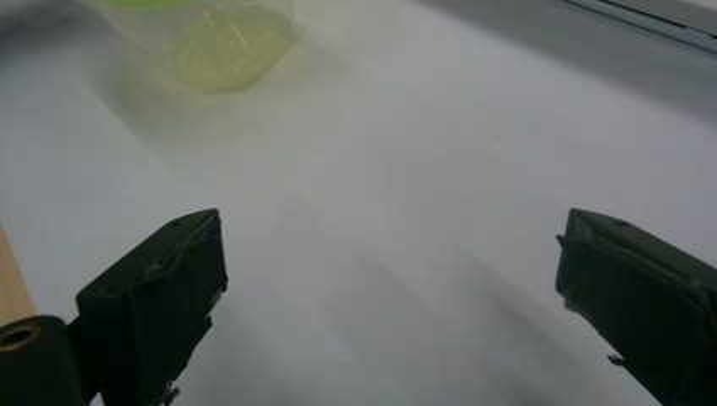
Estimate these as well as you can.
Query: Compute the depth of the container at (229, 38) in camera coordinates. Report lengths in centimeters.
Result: 21.0 cm
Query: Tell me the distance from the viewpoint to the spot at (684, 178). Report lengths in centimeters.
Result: 13.3 cm
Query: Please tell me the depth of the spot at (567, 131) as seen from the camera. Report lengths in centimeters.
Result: 15.0 cm
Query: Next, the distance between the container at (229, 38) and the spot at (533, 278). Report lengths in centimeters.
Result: 19.9 cm
